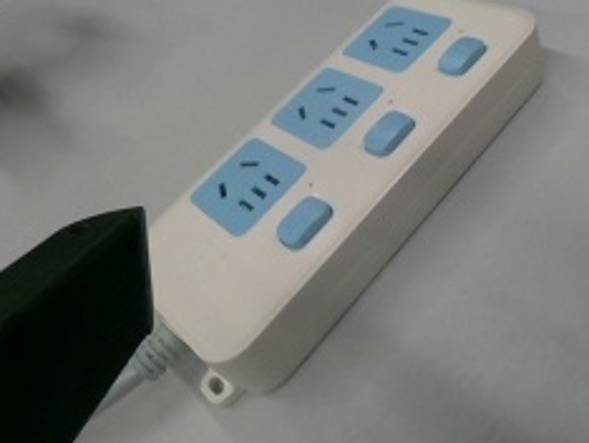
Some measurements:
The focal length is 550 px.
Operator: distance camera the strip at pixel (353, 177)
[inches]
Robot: 7.1 in
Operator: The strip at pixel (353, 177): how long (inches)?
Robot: 7.1 in
